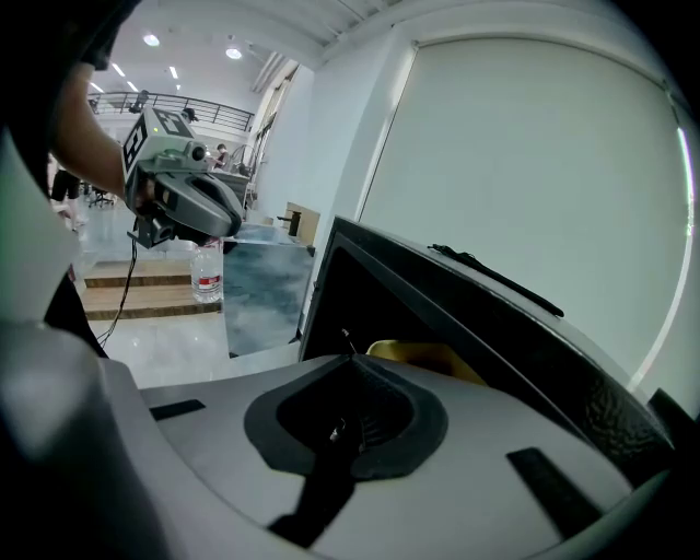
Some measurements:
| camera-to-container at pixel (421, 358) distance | 0.219 meters |
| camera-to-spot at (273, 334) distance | 1.102 meters |
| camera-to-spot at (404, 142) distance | 0.810 meters |
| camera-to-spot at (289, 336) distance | 1.211 meters |
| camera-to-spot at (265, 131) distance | 3.109 meters |
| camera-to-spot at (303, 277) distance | 1.052 meters |
